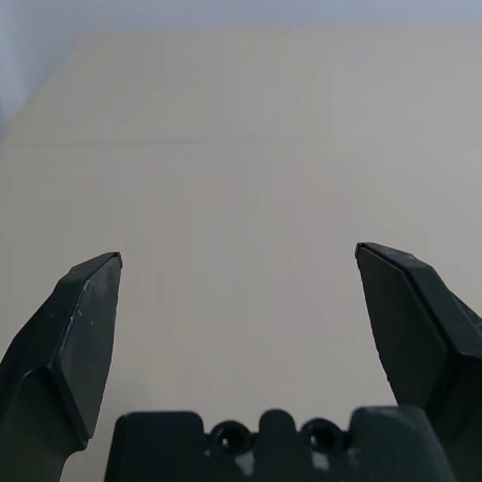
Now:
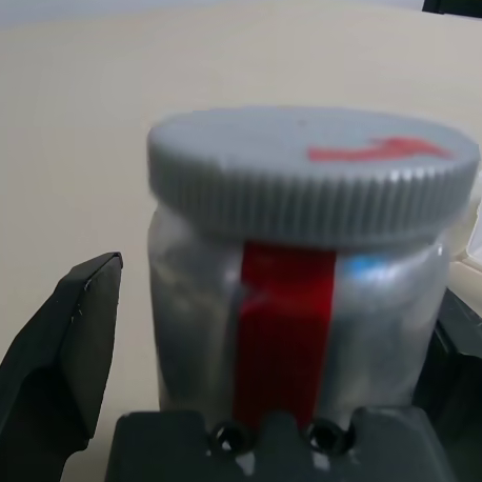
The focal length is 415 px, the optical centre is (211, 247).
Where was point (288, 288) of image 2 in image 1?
moved
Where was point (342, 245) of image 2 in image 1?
moved
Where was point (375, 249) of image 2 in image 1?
moved
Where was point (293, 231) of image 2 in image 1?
moved
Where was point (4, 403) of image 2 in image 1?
on the gripper
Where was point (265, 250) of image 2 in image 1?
moved
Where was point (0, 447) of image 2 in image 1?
on the gripper
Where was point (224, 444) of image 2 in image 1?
on the gripper
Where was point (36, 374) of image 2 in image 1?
on the gripper
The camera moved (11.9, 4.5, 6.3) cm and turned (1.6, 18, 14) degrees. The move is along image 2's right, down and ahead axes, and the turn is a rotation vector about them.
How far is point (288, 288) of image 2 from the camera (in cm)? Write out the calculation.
Same point in image 1: it moved, so can't triangulate
Depth ≈ 7.0 cm
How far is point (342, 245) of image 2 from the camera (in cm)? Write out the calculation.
Same point in image 1: it moved, so can't triangulate
Depth ≈ 7.0 cm
